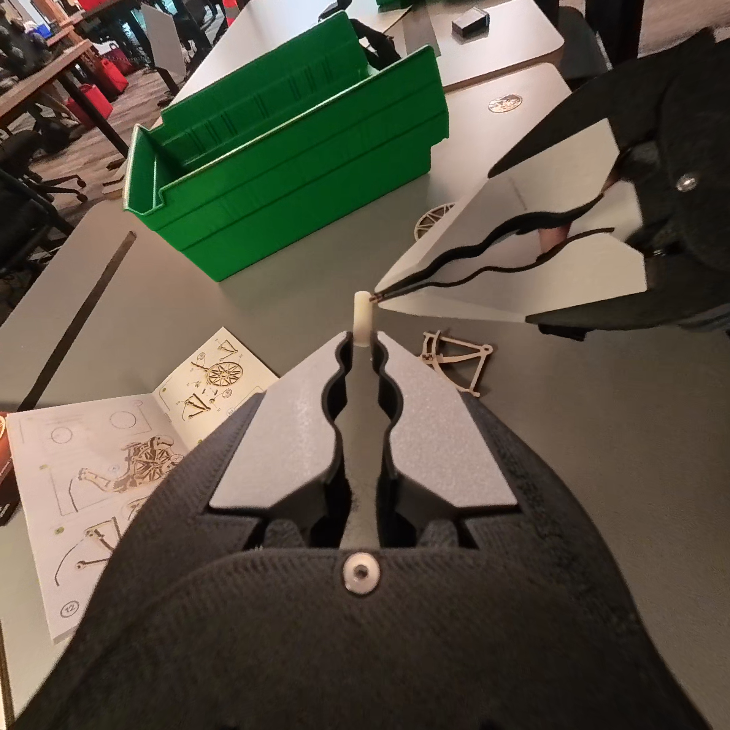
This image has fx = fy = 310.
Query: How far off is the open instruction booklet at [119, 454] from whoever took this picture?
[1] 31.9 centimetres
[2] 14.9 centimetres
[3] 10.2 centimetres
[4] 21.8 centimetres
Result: 4
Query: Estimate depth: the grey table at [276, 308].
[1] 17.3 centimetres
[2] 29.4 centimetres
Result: 2
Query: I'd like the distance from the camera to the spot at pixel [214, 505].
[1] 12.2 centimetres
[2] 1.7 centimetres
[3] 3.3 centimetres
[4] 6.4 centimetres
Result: 4
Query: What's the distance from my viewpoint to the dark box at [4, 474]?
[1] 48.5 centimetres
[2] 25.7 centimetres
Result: 2
